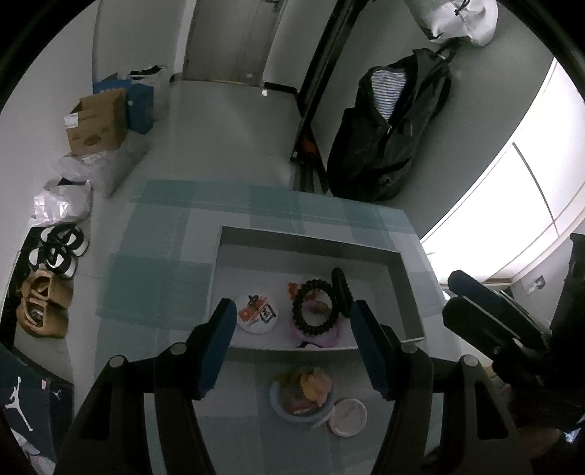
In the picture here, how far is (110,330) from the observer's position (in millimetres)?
139

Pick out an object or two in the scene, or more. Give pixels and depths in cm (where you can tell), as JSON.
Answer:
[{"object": "pink ring-shaped band", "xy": [321, 342]}, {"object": "white lid", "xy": [346, 415], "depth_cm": 15.9}, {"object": "dark coat", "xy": [395, 128], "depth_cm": 39.5}, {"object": "shallow grey tray", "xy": [310, 242], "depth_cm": 19.6}, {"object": "round printed badge", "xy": [255, 313], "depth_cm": 19.2}, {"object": "black beaded bracelet", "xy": [294, 307]}]

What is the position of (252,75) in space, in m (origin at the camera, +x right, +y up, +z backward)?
(-0.388, 1.716, -1.710)

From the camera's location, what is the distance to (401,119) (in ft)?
1.238

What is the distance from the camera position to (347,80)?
0.772 m

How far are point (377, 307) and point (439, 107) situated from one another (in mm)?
479

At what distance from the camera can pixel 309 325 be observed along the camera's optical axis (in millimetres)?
188

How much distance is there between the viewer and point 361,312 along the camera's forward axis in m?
0.097

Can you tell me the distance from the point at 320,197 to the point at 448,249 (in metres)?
0.438

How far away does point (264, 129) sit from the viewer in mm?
1264

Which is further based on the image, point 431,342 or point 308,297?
point 431,342

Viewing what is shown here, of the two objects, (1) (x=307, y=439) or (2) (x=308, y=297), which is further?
(2) (x=308, y=297)

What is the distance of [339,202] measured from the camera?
336 millimetres

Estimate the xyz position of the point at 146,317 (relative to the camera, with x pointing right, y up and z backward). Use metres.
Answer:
(-0.127, -0.060, -0.161)

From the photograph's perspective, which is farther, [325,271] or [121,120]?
[121,120]

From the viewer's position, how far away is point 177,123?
42.16 inches

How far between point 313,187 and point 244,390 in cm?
96.7

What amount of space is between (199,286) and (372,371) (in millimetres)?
170
